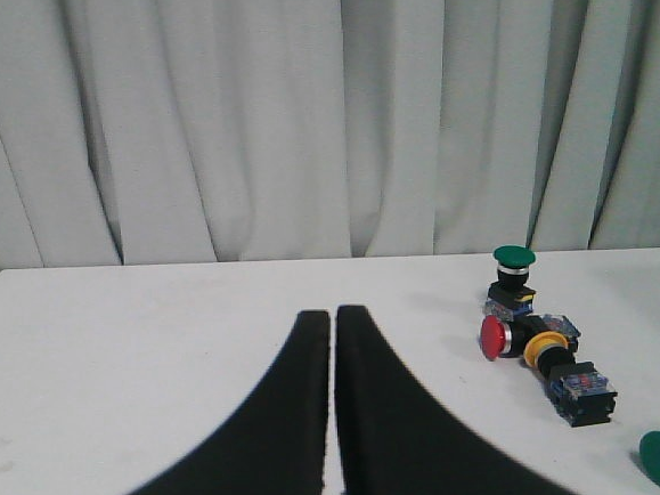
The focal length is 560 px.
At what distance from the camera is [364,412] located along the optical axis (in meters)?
0.080

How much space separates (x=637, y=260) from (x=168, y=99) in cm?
58.8

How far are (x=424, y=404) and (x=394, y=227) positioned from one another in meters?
0.613

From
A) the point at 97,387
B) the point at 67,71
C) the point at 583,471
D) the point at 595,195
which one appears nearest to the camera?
the point at 583,471

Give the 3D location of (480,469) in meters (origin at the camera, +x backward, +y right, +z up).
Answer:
(-0.066, 0.017, -0.026)

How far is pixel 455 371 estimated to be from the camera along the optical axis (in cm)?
50.3

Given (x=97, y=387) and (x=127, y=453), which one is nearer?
(x=127, y=453)

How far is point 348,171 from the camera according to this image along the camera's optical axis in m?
0.672

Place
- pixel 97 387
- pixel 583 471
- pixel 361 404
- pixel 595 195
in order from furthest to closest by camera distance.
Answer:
pixel 595 195 → pixel 97 387 → pixel 583 471 → pixel 361 404

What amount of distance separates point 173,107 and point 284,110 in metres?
0.121

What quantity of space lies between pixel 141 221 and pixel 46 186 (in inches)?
4.34

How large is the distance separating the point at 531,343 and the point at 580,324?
0.129 meters

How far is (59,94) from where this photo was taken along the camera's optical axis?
0.601 meters

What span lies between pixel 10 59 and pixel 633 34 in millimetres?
658

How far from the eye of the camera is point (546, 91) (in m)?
0.632

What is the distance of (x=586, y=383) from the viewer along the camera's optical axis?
0.428 metres

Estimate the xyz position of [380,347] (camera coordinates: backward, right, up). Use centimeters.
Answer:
(-10.3, 0.9, -1.8)

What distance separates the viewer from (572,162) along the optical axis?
2.159 feet

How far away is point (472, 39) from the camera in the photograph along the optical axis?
1.957 feet

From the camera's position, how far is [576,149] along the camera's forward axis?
650 mm

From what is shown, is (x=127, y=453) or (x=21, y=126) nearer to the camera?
(x=127, y=453)

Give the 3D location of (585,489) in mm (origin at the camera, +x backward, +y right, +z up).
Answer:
(-384, 173, -163)

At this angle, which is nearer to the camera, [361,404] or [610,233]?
[361,404]
